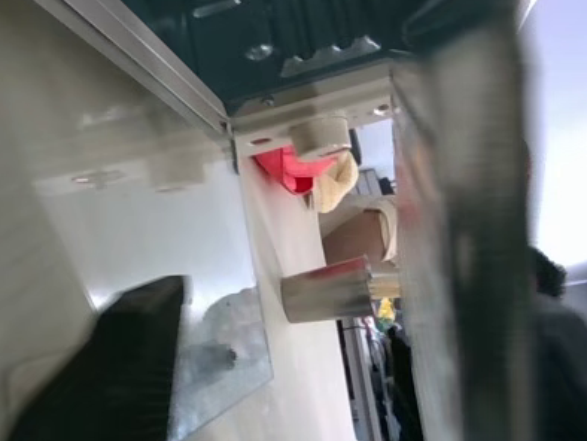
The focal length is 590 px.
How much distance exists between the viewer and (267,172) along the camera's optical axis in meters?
0.554

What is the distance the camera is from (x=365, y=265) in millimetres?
593

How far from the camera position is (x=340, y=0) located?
33.8 centimetres

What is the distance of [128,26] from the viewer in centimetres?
23.3

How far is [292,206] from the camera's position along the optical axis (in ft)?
2.135

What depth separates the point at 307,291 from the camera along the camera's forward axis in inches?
22.81

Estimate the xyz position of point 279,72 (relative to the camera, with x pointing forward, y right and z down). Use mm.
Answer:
(357, -9, -88)

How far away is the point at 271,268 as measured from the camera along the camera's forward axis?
511mm

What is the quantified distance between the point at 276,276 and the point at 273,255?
0.067 feet

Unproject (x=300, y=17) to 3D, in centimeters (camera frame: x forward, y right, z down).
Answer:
(34.5, 0.3, -11.7)

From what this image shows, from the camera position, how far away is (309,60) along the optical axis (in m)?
0.353

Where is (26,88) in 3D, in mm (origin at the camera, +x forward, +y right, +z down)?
(180, -83, -41)

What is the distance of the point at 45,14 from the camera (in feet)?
0.634
